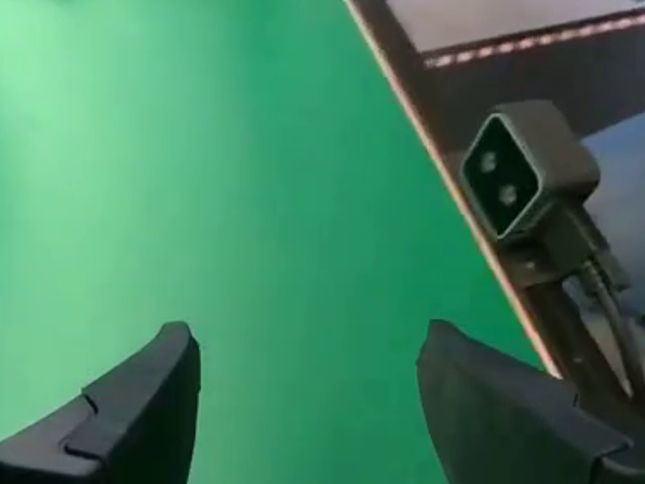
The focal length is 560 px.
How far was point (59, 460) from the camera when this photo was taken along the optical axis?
5.4 centimetres

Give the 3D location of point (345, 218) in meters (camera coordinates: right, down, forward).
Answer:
(0.011, -0.012, 0.293)

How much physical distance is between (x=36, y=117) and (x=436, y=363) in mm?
300

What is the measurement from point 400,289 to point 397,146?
0.094 meters

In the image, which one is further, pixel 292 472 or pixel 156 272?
pixel 156 272

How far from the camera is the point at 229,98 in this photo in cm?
33.5

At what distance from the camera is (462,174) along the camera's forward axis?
0.302 metres

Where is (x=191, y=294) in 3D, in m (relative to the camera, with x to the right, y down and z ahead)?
(-0.063, 0.025, 0.258)

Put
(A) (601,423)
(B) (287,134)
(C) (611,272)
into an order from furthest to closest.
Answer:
(B) (287,134), (C) (611,272), (A) (601,423)

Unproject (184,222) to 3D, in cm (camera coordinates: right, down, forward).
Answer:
(-7.2, -1.0, 28.1)

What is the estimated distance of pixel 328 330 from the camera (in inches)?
10.07

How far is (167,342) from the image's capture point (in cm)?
9.3

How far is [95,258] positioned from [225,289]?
6.7 centimetres

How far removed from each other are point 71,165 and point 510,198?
0.227 metres

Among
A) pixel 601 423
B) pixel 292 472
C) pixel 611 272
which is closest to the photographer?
pixel 601 423

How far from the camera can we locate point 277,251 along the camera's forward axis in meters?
0.277

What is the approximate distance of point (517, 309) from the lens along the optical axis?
0.272m

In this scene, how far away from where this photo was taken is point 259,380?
238mm

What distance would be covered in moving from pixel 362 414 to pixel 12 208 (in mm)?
203

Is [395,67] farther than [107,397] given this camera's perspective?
Yes

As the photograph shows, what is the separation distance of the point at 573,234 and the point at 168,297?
184mm

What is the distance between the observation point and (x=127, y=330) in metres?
0.243

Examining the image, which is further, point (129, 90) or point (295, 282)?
point (129, 90)
